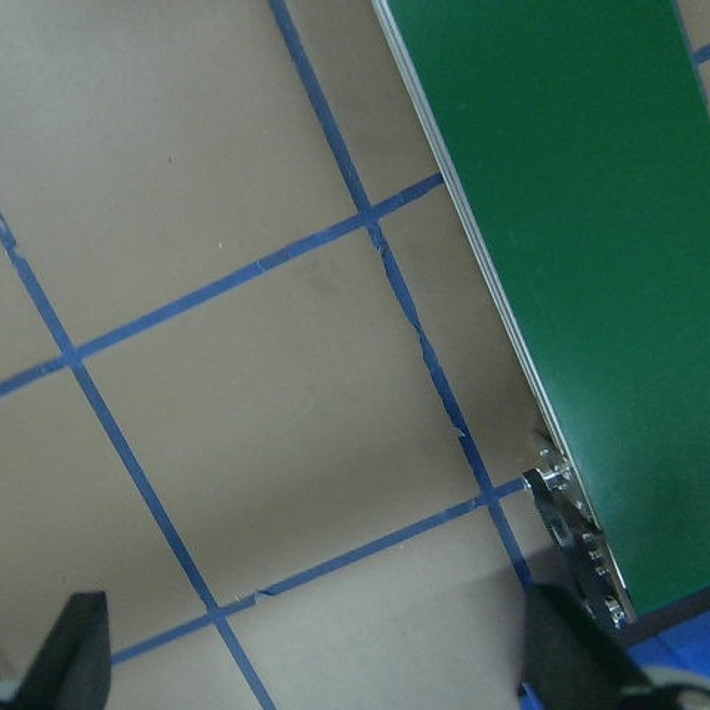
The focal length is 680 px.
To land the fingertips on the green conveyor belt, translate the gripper 165 mm to the right, 181 mm up and 256 mm forward.
